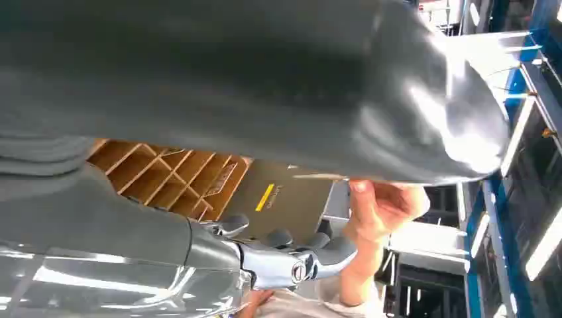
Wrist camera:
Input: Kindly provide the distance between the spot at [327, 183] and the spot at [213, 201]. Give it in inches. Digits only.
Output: 8.7
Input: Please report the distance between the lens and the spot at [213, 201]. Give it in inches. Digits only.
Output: 16.0
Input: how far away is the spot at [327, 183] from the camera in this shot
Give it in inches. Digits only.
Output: 20.9
